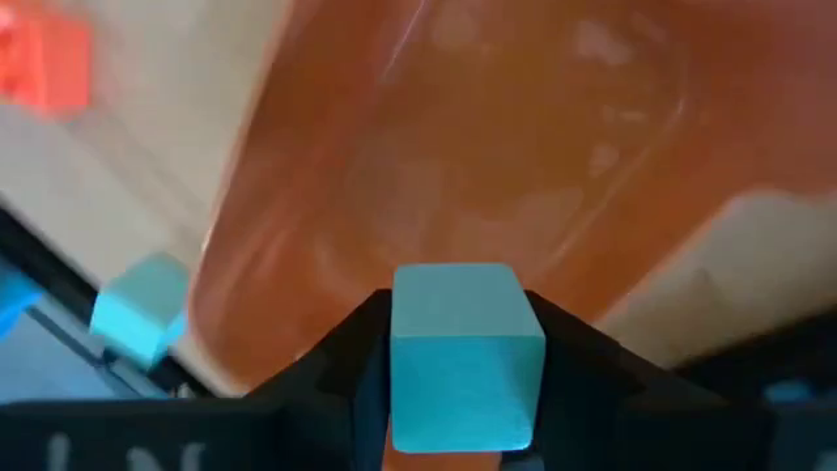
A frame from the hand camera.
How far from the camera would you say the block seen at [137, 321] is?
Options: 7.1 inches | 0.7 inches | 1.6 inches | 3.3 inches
7.1 inches

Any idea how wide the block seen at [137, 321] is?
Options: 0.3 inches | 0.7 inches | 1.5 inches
1.5 inches

